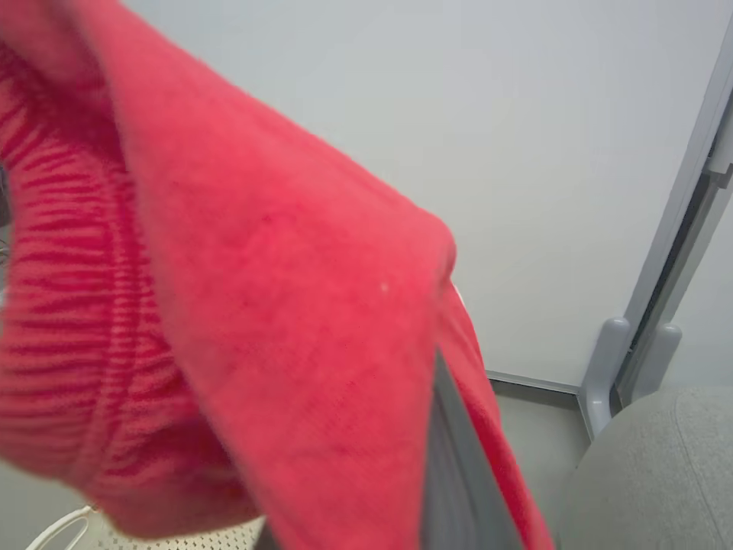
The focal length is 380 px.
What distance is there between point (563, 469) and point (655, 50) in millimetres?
647

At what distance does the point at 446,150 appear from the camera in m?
0.553

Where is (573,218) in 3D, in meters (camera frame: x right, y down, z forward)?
(0.313, -0.085, 0.543)

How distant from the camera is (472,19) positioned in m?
0.467

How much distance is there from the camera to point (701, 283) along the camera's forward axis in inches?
20.87

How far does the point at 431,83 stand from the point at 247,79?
291mm

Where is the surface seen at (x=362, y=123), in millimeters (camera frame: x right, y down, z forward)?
(-7, -233, 573)

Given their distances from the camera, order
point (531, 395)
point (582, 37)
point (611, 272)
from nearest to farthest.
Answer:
point (582, 37) → point (611, 272) → point (531, 395)

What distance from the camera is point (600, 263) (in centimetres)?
56.2

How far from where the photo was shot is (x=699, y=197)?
482mm

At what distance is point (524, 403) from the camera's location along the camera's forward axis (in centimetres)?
74.8

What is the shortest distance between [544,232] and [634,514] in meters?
0.391

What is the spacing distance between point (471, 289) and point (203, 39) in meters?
0.593

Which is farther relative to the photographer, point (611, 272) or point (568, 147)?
point (611, 272)

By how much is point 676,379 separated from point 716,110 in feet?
1.477

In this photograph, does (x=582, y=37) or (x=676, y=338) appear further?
(x=676, y=338)

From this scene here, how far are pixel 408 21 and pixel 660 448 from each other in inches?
22.17

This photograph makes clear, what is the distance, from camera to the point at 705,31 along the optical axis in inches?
15.56

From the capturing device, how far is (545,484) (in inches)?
23.55

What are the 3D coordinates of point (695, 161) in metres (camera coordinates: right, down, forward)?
(0.443, -0.153, 0.461)

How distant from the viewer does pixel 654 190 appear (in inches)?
19.38

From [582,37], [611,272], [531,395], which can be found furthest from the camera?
[531,395]

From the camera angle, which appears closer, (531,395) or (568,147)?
(568,147)
